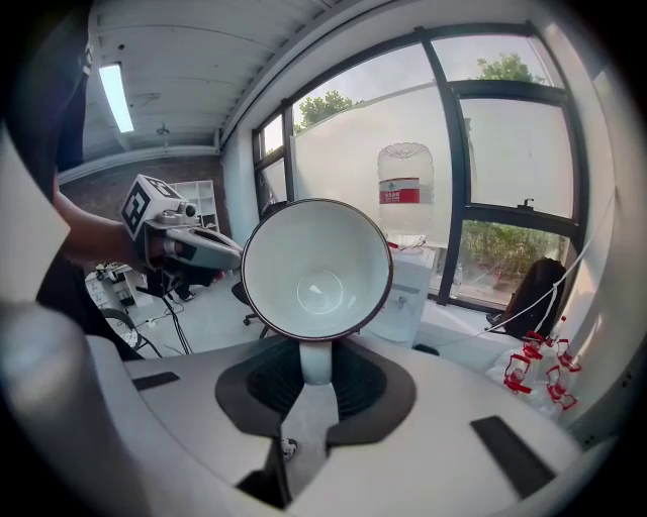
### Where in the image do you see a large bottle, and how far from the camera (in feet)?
(404,186), 1.7 ft

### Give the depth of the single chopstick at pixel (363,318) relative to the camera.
not in view

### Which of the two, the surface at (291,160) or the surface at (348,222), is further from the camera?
the surface at (291,160)

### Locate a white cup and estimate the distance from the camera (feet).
(315,264), 0.3 ft

